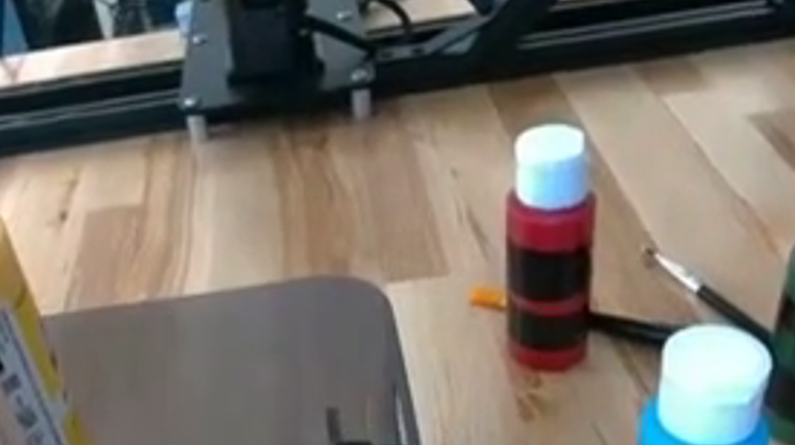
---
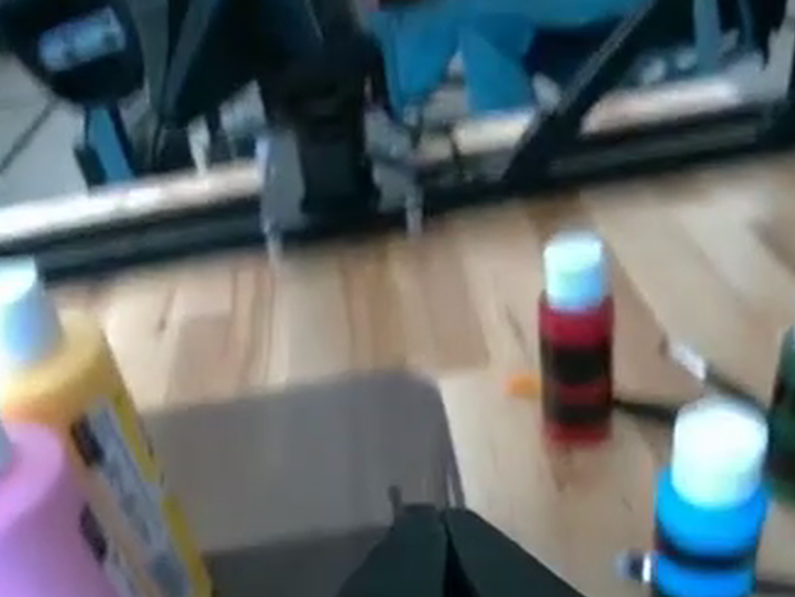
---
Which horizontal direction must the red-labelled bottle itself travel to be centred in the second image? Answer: left
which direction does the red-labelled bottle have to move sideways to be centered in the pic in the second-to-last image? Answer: left
